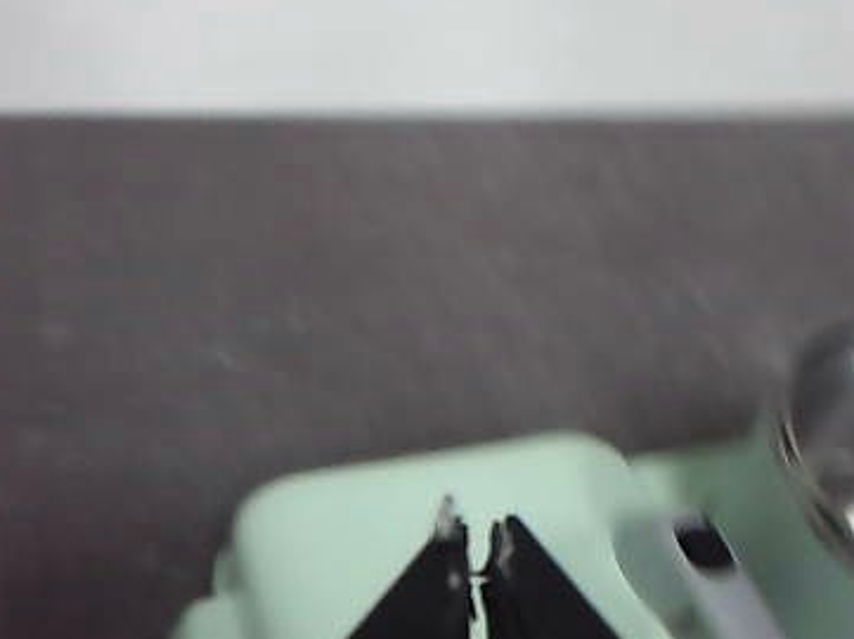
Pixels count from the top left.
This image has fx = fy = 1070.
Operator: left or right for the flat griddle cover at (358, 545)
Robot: Left.
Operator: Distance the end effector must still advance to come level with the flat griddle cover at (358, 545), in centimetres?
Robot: About 22.0 centimetres.
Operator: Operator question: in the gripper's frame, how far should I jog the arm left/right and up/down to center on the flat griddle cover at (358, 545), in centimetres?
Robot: 4.5 centimetres to the left; 14.4 centimetres down.
